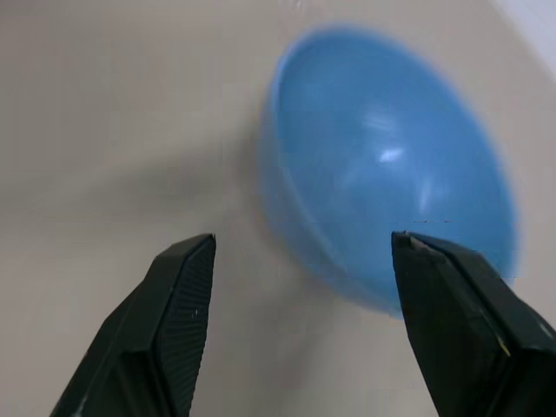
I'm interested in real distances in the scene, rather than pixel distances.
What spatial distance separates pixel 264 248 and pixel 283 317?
0.106ft

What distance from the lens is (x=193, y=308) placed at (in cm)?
7.9

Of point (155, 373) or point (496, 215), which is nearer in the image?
point (155, 373)

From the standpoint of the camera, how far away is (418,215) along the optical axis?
20.9 cm

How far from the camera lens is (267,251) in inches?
6.39

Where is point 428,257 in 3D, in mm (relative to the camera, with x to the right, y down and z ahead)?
(36, 11, 78)

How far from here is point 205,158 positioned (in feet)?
0.561

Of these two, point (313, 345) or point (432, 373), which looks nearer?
point (432, 373)

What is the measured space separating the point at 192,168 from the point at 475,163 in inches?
6.63

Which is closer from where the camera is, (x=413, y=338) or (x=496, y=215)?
(x=413, y=338)

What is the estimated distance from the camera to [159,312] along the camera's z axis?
0.064 m

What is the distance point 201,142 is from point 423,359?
137mm

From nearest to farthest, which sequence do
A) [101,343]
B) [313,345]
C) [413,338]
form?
[101,343] < [413,338] < [313,345]

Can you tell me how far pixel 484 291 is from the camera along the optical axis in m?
0.064

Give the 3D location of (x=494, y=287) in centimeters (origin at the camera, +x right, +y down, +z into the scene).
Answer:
(4.2, 1.5, 6.5)

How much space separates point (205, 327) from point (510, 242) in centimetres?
18.0

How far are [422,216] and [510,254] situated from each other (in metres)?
0.049

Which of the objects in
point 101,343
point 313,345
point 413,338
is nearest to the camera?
point 101,343

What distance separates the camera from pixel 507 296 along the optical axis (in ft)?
0.207

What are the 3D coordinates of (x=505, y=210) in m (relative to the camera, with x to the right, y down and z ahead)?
(0.132, 0.001, 0.194)

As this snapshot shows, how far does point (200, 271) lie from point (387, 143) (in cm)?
16.5

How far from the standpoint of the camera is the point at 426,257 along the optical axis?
0.079 meters

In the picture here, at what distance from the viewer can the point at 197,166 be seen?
168 mm
